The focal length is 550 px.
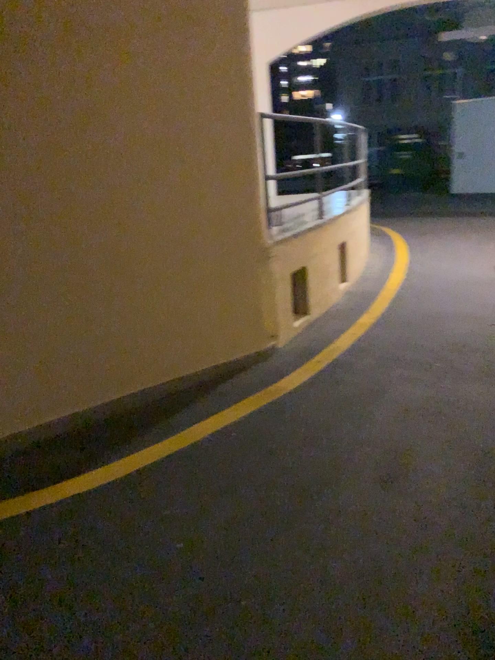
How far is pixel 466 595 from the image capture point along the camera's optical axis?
1.84 m

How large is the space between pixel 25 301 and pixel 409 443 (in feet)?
7.25

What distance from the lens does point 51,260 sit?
10.2 feet

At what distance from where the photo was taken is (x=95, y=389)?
347cm

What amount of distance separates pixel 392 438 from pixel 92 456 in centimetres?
158

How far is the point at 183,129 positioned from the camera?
11.7 ft

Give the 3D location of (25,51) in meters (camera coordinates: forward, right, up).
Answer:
(2.84, -1.14, 1.41)

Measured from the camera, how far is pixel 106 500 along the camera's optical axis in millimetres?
2529

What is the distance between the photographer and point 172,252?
3689 mm

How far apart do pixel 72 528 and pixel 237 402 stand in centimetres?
136

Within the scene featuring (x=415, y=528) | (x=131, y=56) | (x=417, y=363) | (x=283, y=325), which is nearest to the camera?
(x=415, y=528)

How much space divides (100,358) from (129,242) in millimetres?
752

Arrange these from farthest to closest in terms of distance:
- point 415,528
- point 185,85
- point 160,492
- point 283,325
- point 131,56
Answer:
point 283,325
point 185,85
point 131,56
point 160,492
point 415,528

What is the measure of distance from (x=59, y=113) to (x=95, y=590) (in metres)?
2.40

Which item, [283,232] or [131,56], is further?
[283,232]

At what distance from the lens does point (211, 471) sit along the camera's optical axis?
271cm

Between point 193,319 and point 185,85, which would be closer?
point 185,85

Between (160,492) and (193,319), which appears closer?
(160,492)

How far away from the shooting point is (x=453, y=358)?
384 centimetres

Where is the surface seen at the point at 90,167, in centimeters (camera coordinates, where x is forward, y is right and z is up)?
(318, -91, 90)

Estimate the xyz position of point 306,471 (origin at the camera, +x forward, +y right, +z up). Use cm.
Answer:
(264, 29, -72)

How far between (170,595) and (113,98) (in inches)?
105

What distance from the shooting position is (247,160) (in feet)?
13.1
